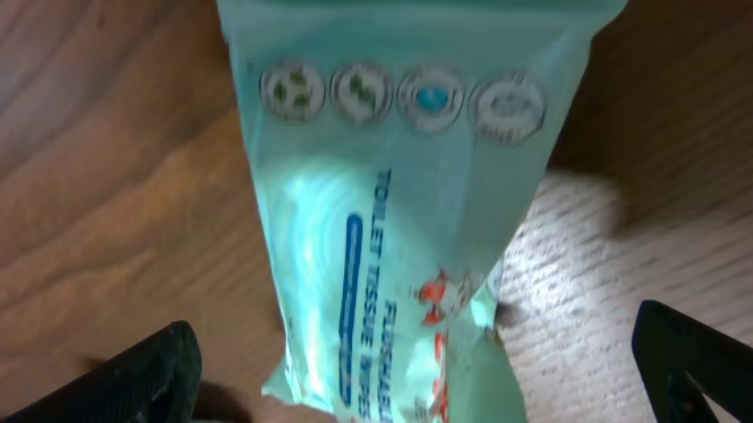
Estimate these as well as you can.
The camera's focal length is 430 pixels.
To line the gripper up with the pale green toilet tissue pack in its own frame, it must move six centimetres up.
